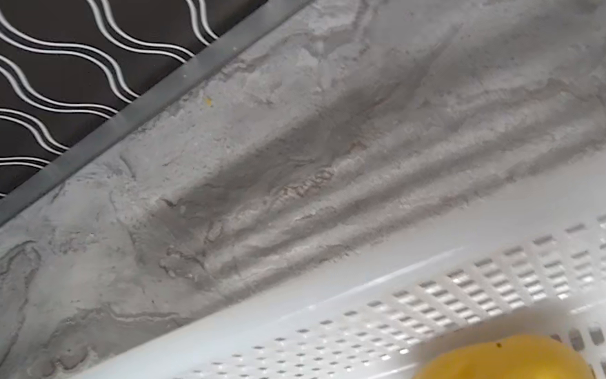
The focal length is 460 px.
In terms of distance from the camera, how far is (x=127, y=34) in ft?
1.21

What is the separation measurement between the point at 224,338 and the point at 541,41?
20.8 centimetres

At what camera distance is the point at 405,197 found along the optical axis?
259 millimetres

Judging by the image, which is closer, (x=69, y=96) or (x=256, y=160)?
(x=256, y=160)

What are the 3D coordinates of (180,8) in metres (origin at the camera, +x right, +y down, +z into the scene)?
(-0.077, -0.113, 0.361)

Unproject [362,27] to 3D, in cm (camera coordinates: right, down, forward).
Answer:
(3.9, -9.2, 29.4)

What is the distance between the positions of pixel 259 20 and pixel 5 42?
156mm

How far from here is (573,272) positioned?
16.7 centimetres

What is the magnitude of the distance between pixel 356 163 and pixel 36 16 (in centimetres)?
21.7

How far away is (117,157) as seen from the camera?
15.17 inches

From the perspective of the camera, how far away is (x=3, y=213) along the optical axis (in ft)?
1.55

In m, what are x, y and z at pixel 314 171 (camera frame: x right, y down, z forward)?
(0.010, -0.009, 0.294)

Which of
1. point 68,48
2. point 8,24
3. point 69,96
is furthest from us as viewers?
point 69,96

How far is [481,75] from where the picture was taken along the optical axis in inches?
9.75

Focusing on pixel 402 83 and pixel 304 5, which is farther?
pixel 304 5

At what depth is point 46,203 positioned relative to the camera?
418 millimetres

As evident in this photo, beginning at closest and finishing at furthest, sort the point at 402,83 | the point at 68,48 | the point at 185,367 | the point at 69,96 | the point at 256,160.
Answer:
the point at 185,367 < the point at 402,83 < the point at 256,160 < the point at 68,48 < the point at 69,96

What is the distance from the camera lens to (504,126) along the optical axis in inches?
9.27

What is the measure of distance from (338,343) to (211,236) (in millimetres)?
153

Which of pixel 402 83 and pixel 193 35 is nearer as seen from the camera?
pixel 402 83

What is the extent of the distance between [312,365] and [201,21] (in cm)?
25.3

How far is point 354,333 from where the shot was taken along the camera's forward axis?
0.19m

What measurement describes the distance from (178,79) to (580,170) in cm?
32.3
